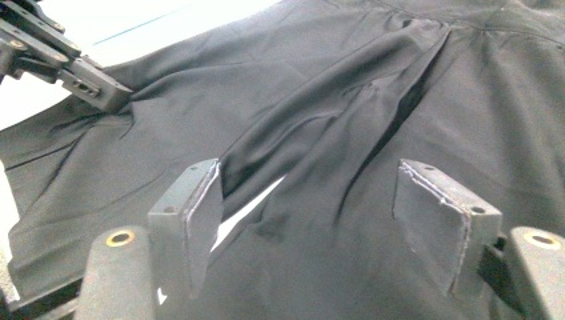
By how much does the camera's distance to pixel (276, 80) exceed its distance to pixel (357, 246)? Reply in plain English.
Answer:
It's 8.7cm deeper.
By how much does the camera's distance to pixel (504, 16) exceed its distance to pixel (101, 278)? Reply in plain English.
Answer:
It's 21.6cm deeper.
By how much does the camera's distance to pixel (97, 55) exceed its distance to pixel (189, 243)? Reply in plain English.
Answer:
It's 21.3cm deeper.
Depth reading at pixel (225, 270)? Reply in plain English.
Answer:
Roughly 14.7cm from the viewpoint.
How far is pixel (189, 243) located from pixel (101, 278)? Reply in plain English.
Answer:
I'd say 1.9cm.
